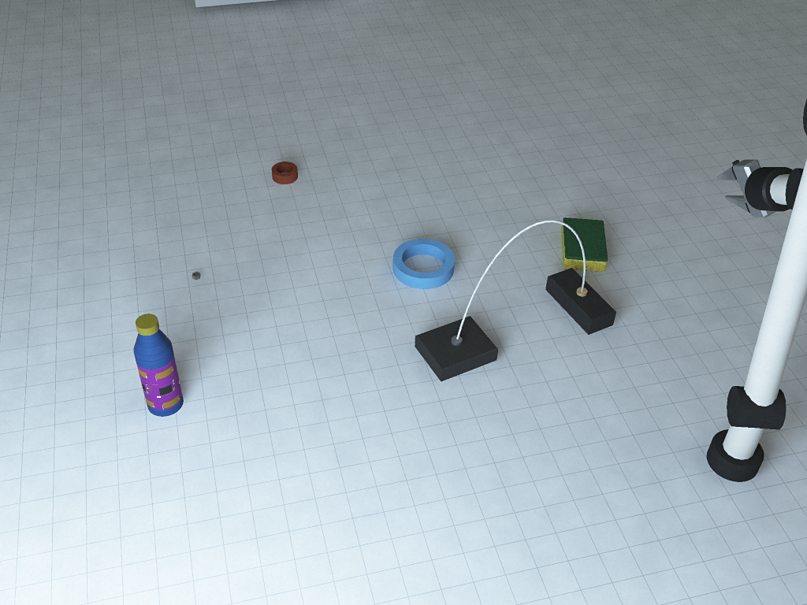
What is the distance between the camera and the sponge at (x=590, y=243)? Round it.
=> It's 1.6 metres away.
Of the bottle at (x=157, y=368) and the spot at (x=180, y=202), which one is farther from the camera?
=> The spot at (x=180, y=202) is more distant.
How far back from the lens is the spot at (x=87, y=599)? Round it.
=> Close to 1.1 metres.
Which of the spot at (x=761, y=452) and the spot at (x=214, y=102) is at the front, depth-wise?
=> That's the spot at (x=761, y=452).
